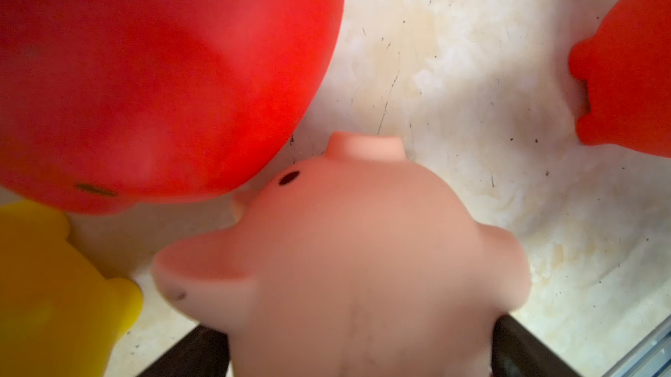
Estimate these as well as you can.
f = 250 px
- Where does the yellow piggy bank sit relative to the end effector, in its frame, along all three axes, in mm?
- left: 96 mm, up: 14 mm, back: 7 mm
